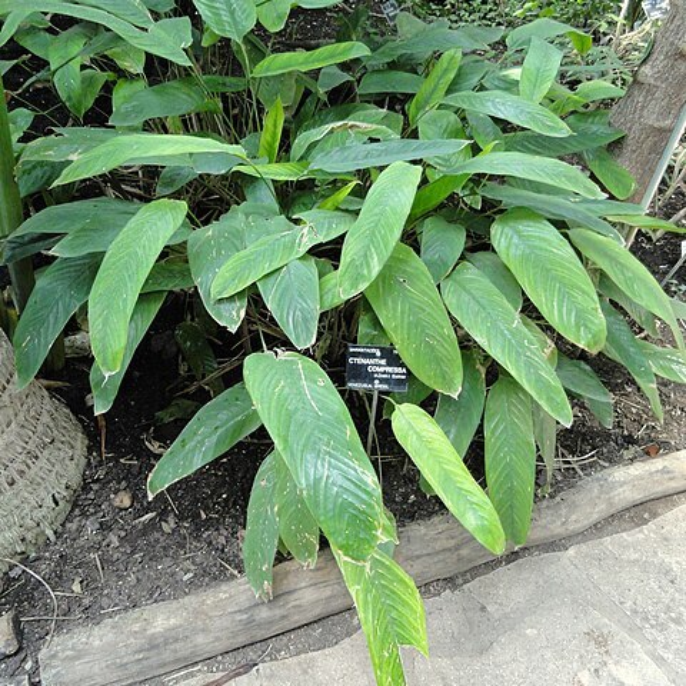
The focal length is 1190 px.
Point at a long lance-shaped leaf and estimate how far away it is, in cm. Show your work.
Position in the image: (319, 448)
Edge pixels: (269, 353), (370, 553)
Apparent span = sqrt((370 - 269)**2 + (553 - 353)**2) = 224 px
Physical span ~ 32.2 cm
Distance from the camera = focal length * physical span / apparent span = 1190 * 32.2 / 224 = 171.1 cm
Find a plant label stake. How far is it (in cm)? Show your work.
Position in the image: (375, 369)
Edge pixels: (346, 360), (406, 378)
Apparent span = sqrt((406 - 346)**2 + (378 - 360)**2) = 63 px
Physical span ~ 10.3 cm
Distance from the camera = focal length * physical span / apparent span = 1190 * 10.3 / 63 = 194.6 cm
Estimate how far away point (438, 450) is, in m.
1.814
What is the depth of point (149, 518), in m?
2.210
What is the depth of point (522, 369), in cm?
190.9
